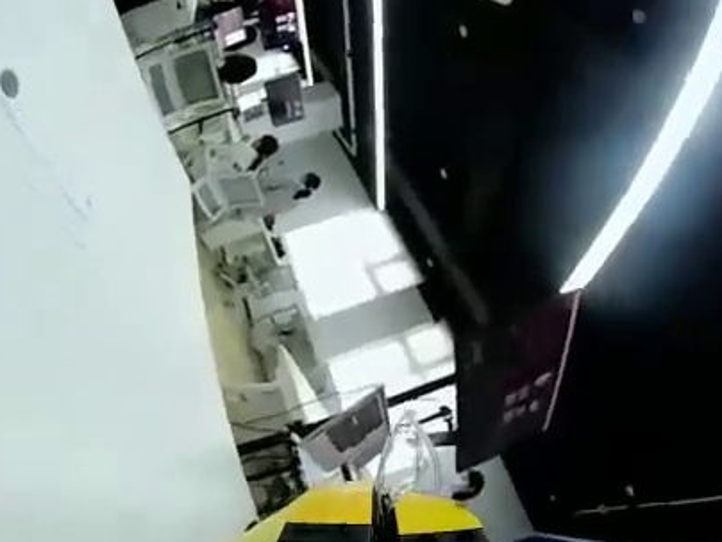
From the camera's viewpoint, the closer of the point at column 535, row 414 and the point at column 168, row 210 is the point at column 168, row 210.
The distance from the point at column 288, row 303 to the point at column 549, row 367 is 4443 mm.
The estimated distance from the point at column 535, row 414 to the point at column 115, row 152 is 1230 mm.
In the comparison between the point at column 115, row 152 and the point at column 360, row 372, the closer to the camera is the point at column 115, row 152.
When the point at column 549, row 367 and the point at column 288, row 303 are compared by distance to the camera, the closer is the point at column 549, row 367.
